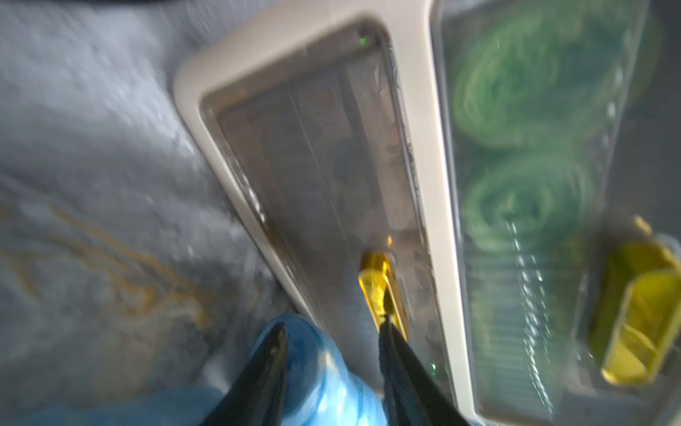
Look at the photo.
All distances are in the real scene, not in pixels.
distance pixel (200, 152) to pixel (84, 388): 7.3 centimeters
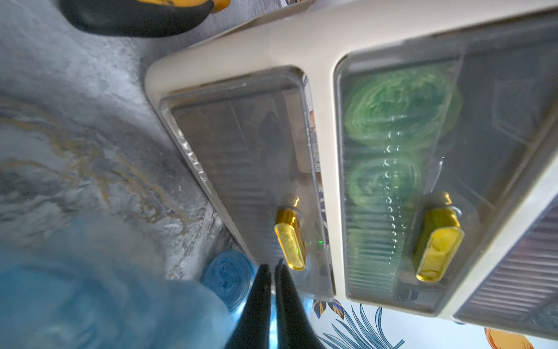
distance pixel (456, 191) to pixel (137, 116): 15.0 centimeters
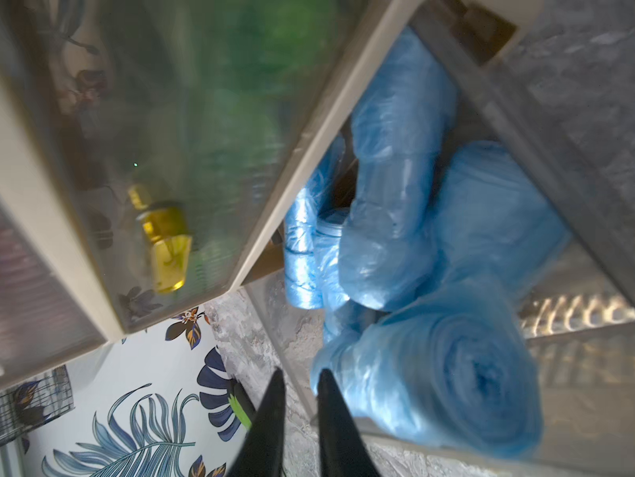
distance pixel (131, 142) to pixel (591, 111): 15.4 centimeters
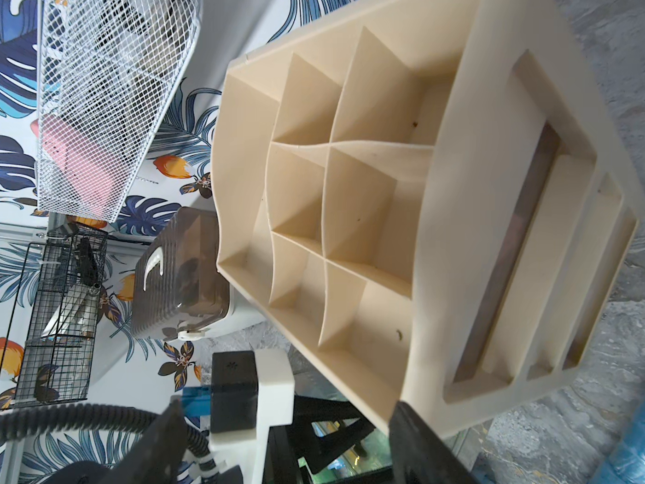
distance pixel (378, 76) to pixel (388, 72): 0.7 centimeters
